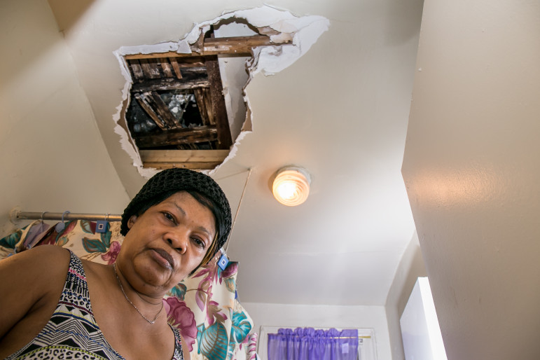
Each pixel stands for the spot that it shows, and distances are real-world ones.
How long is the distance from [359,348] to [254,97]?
1.56 metres

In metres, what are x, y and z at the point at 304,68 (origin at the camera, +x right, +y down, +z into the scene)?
(0.13, -0.44, 1.54)

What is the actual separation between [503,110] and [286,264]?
5.67ft

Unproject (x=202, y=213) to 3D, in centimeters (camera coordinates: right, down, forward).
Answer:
(-17, 9, 102)

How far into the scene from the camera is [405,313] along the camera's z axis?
1984mm

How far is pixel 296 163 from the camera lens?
6.00 ft

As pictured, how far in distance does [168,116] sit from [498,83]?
4.65ft

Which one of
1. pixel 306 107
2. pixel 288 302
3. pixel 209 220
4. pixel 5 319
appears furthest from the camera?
pixel 288 302

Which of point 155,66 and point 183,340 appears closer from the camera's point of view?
point 183,340

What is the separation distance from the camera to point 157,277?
2.90 feet

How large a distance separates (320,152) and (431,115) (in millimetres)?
788

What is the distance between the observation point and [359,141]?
1.72 m

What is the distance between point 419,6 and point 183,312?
1.35 metres

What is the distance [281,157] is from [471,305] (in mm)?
1123

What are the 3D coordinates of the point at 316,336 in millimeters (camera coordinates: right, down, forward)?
(266, 900, 2273)

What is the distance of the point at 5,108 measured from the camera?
1389 millimetres

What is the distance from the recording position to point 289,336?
231 cm

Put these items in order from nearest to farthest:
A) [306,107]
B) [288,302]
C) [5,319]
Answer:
[5,319]
[306,107]
[288,302]

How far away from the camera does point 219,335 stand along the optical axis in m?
1.46

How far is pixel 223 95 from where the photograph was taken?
172 centimetres

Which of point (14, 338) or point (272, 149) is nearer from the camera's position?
point (14, 338)

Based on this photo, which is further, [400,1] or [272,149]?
[272,149]

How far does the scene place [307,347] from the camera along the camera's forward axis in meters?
2.23
